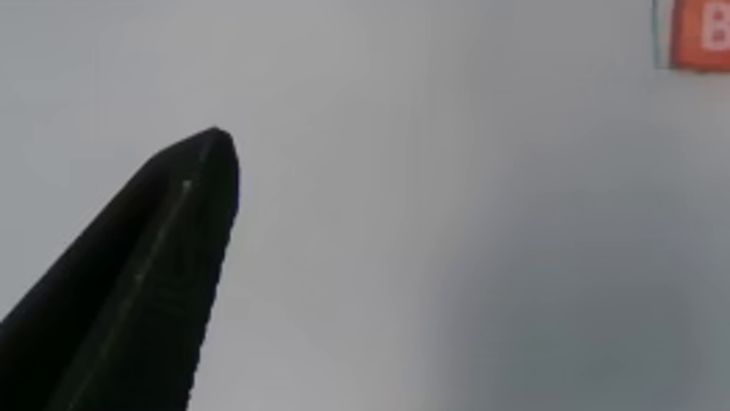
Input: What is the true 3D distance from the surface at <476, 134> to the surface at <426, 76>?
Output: I get 29 mm.
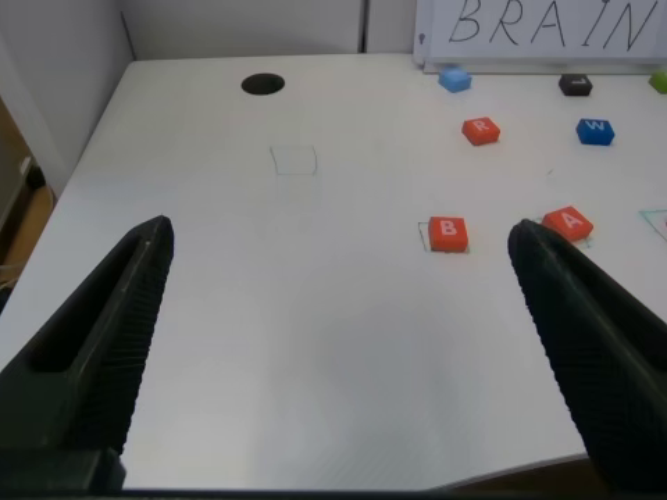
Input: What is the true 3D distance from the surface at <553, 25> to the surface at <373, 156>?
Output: I get 333 mm.
